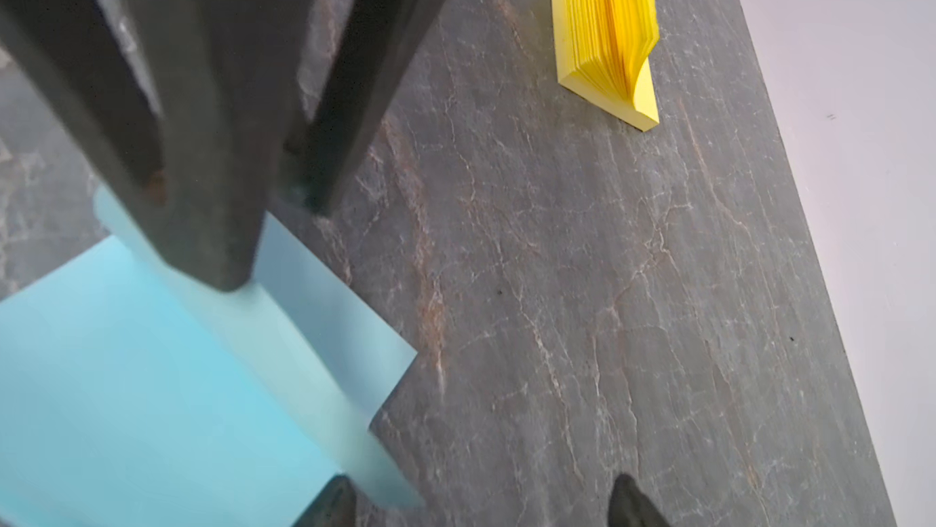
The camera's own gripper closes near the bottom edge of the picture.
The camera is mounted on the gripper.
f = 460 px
[INFO] gripper-frame in-plane fingertip move to the blue page at (x=76, y=407): Left by 9.1 cm and up by 1.2 cm
[INFO] the blue page at (x=76, y=407) depth along approach from the fingertips: 1.3 cm
